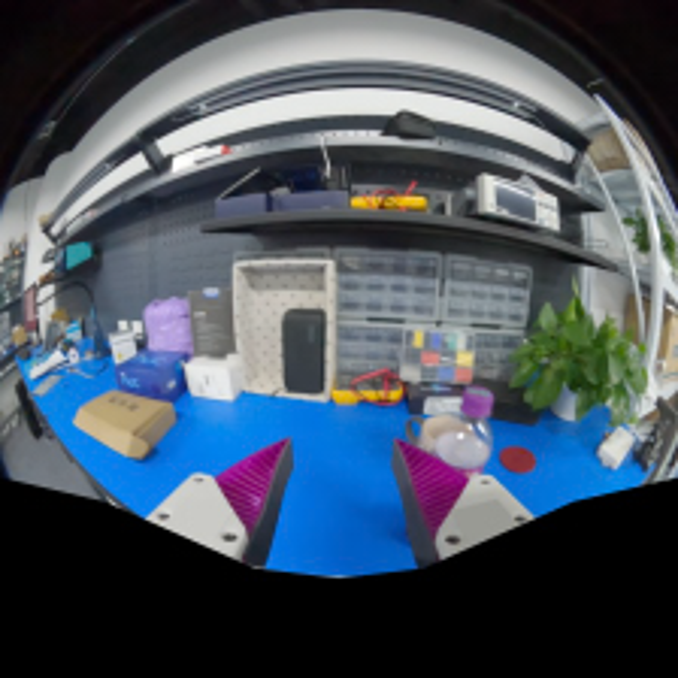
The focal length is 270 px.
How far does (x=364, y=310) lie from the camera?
680 millimetres

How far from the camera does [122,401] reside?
0.440 metres

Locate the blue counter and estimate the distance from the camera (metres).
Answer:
[334,455], 0.462 metres

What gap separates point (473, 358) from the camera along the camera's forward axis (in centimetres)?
61.5

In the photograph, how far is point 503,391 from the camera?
0.545 meters

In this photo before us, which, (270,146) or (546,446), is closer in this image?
(546,446)

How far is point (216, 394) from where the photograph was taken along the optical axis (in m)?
0.639

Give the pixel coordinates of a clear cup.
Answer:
(455, 443)

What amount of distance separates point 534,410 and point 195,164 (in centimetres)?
113.7

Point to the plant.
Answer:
(576, 358)

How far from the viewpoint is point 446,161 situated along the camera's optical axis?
567mm

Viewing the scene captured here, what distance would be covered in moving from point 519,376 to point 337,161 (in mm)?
756

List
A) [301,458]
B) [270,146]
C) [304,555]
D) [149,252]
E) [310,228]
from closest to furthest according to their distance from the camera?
[304,555]
[301,458]
[270,146]
[310,228]
[149,252]

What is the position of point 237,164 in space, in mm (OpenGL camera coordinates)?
(-302, 511, -613)

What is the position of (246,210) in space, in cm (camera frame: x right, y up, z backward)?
(-22.9, 31.4, -56.9)

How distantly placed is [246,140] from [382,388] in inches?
36.54

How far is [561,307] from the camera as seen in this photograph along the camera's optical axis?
736 mm

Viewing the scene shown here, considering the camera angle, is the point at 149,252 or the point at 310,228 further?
the point at 149,252

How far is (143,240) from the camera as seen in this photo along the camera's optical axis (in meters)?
0.869

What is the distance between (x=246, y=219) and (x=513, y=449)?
0.756 m
